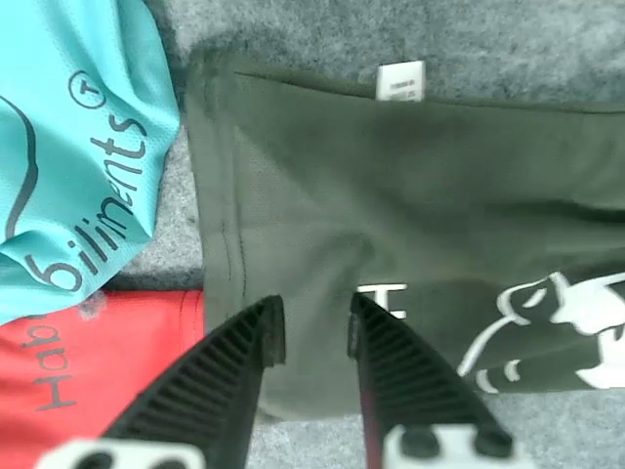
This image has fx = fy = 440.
Operator: Looking at the picture, what's the actual width of the small white label at (402, 80)? Report lengths in cm. Return JSON.
Robot: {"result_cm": 1.8}
Operator: Between the turquoise T-shirt at (68, 156) and the red T-shirt at (99, 362), which is further from where the shot was taken? Return JSON.
Robot: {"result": "red T-shirt"}
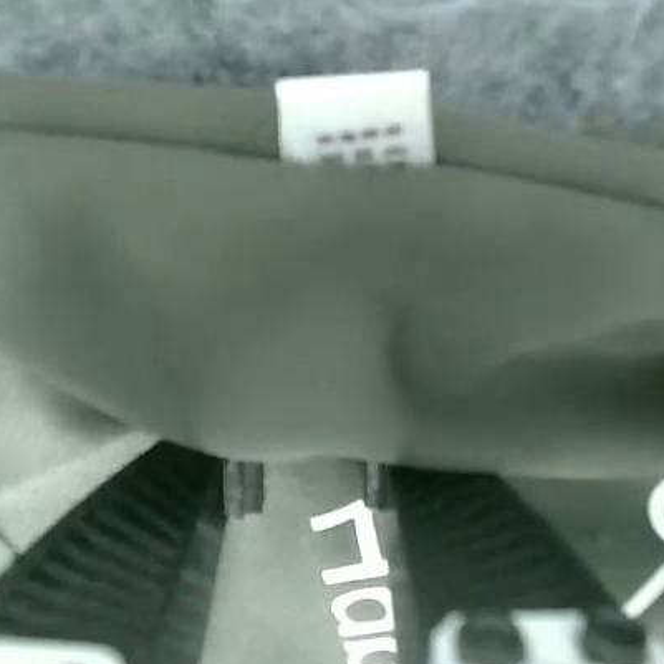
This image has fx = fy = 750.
Operator: Looking at the picture, what's the actual width of the white tag at (356, 118)? Report lengths in cm. Return JSON.
Robot: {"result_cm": 1.1}
